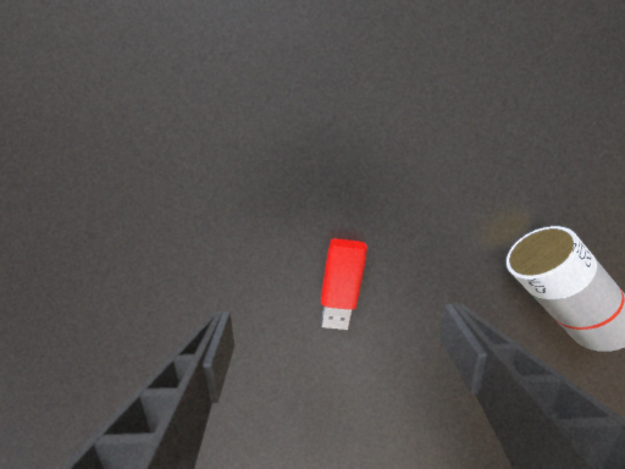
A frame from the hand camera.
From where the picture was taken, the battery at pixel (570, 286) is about 12.2 cm away.
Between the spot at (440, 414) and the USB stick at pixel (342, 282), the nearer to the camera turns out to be the USB stick at pixel (342, 282).
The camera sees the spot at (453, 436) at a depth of 18.7 cm.
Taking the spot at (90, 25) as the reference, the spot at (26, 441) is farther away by 7.4 cm.
